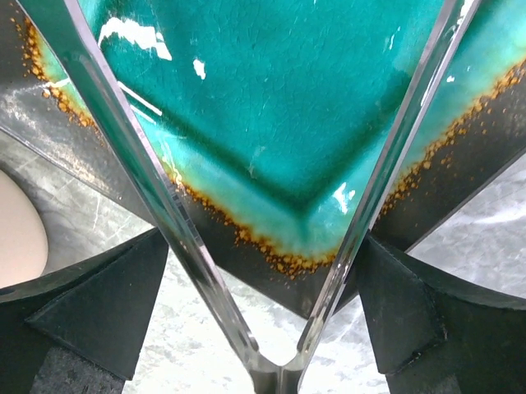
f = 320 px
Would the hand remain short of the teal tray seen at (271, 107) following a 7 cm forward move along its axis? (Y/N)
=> N.
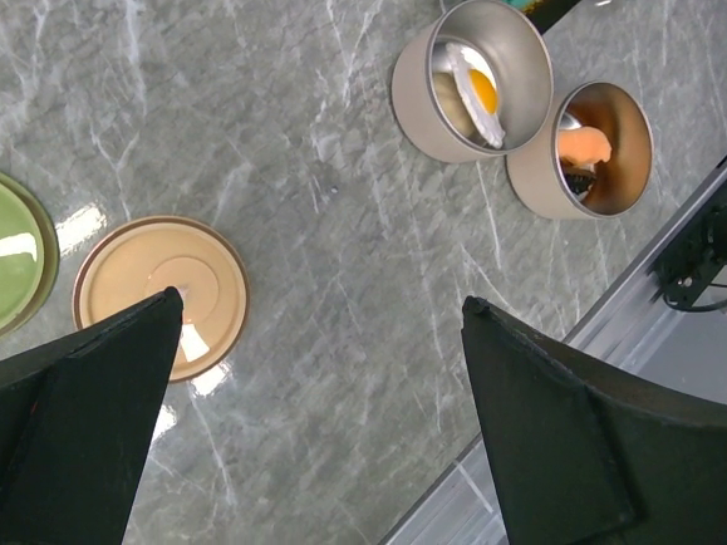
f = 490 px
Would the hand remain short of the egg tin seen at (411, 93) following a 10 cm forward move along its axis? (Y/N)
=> Y.
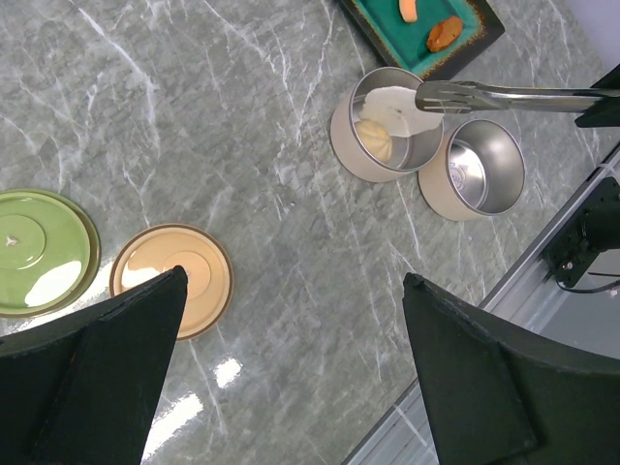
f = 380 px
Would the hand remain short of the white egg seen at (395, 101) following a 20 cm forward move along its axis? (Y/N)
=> Y.
